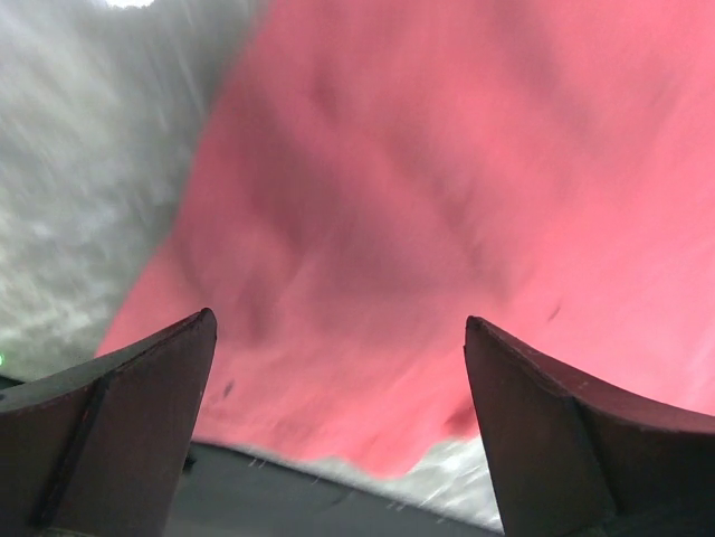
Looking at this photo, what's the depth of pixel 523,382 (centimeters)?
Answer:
Approximately 9.5 centimeters.
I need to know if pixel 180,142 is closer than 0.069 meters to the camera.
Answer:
No
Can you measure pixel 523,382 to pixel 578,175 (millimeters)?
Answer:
Somewhere around 97 millimeters.
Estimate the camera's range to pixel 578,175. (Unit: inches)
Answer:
Approximately 6.2 inches.
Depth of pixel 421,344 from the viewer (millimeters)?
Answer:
204 millimeters.
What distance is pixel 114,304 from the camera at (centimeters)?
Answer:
Roughly 15.8 centimeters.
